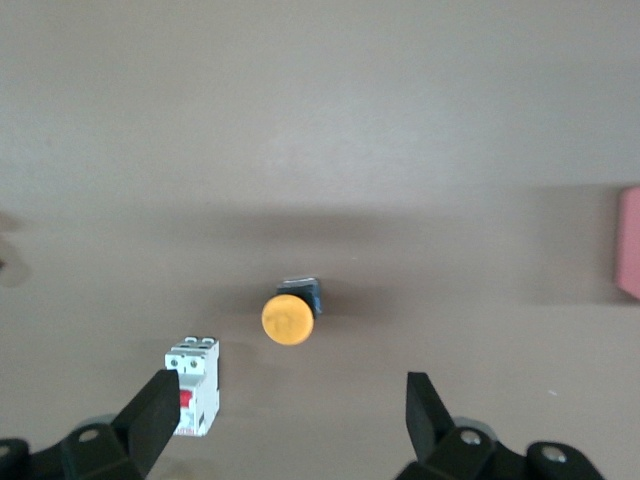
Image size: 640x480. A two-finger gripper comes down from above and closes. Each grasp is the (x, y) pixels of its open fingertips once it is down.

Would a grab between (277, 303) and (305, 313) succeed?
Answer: No

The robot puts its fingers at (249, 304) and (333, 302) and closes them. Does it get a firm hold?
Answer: Yes

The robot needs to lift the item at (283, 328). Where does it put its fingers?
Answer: [[256, 296], [325, 320]]

